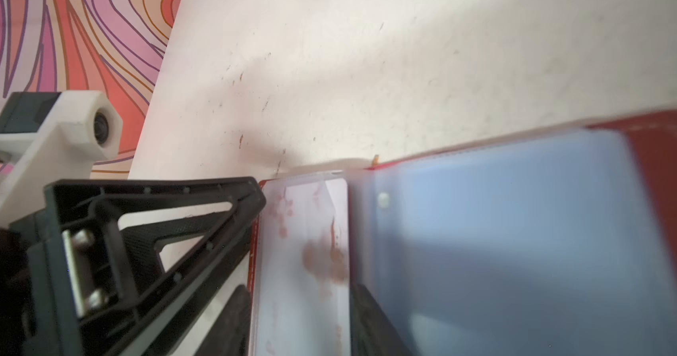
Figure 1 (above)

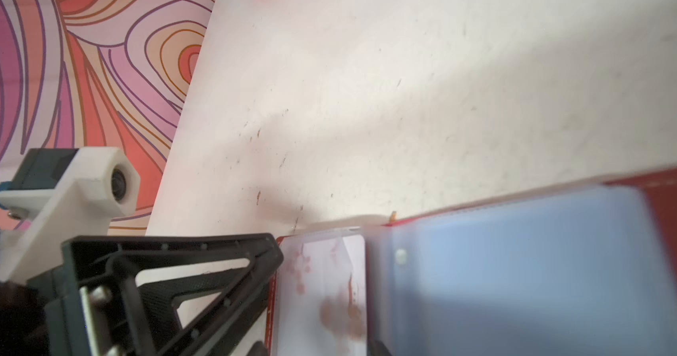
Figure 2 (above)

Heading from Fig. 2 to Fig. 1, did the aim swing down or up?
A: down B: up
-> A
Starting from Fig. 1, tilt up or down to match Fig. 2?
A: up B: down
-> A
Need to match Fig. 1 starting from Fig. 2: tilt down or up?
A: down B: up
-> A
